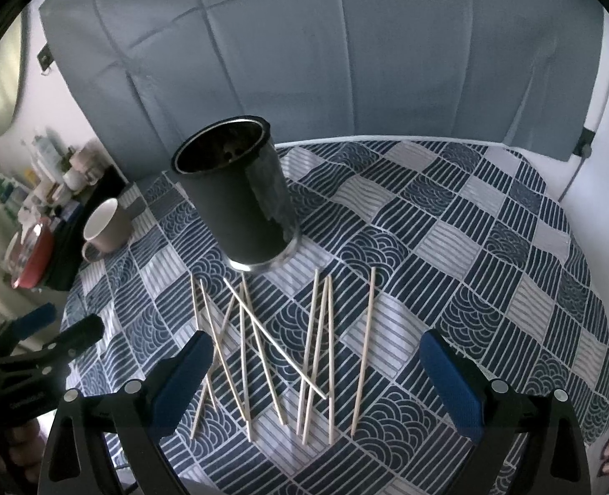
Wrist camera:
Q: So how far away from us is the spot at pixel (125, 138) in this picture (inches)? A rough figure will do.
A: About 18 in from the camera.
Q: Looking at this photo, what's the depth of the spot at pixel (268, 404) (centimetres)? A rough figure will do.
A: I'd estimate 23 cm.
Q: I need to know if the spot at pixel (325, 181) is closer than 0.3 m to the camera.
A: no
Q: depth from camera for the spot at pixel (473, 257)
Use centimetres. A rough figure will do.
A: The camera is 29 cm from the spot at pixel (473, 257).
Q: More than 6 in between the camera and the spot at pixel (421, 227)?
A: yes
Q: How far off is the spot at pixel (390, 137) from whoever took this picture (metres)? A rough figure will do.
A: I'd estimate 0.45 m.
